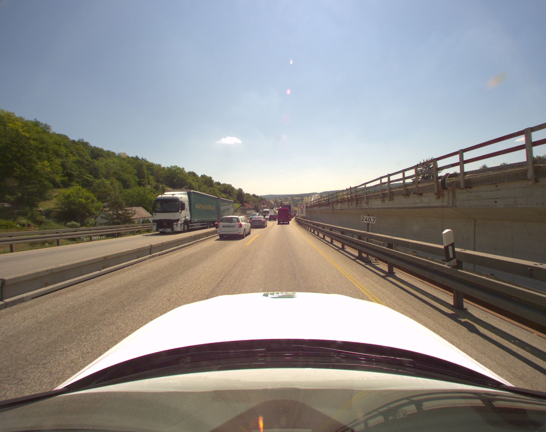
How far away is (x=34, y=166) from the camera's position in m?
46.5

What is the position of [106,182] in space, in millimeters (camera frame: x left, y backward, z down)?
(60184, -72293, -11085)

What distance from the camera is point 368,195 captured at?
1730 centimetres

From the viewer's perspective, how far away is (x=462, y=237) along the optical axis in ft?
31.9

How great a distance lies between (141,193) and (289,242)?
2961 inches

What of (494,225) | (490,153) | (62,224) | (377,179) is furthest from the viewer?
(62,224)

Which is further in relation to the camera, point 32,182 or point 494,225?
point 32,182

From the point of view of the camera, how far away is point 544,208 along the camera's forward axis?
6.10 m

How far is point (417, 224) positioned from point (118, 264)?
15.2 m

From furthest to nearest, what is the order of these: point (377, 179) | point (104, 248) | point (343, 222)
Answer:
point (343, 222) > point (377, 179) > point (104, 248)

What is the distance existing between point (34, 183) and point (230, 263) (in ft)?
238

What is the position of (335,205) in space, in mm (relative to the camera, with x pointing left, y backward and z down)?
(-7931, -27600, -1225)

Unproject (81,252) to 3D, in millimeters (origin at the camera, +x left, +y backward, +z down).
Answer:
(8912, -9312, 1679)

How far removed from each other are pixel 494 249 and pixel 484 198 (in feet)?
7.74

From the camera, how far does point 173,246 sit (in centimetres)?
928

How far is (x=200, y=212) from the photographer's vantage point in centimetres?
2220

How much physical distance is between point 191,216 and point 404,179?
18.0 meters

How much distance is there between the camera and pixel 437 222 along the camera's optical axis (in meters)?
11.2

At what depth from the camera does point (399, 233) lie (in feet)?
48.8

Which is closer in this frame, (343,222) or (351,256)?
(351,256)

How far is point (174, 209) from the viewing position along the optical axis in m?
20.5

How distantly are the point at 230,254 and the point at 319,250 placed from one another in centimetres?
371

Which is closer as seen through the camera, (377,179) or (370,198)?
(377,179)
